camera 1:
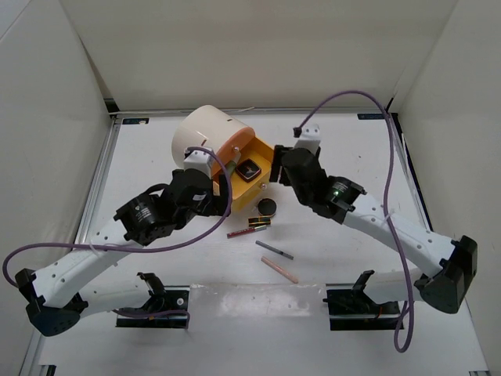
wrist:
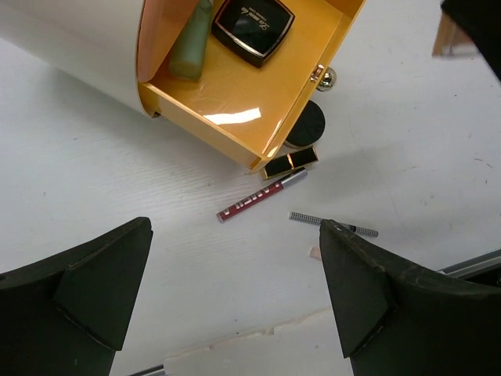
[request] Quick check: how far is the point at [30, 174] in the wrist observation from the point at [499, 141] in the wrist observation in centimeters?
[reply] 67.2 centimeters
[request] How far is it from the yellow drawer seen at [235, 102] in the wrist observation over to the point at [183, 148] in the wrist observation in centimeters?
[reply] 11.7 centimeters
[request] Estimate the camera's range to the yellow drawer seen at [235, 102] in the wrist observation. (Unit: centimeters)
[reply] 30.8 centimeters
